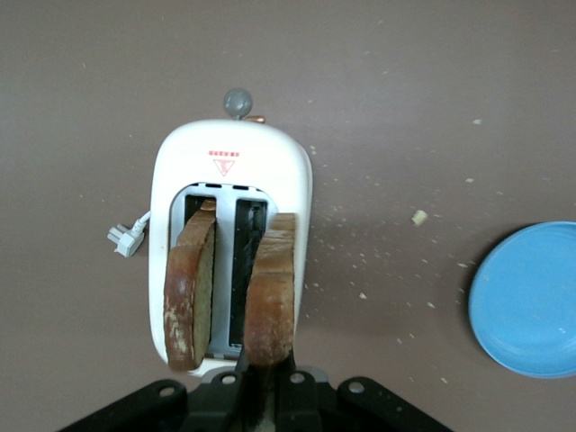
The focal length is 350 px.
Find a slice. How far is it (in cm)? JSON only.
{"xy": [191, 258], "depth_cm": 22.7}
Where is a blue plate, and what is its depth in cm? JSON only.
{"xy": [523, 294], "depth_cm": 43.7}
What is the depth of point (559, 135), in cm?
41.0
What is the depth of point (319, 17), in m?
0.401
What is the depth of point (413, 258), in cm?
44.0
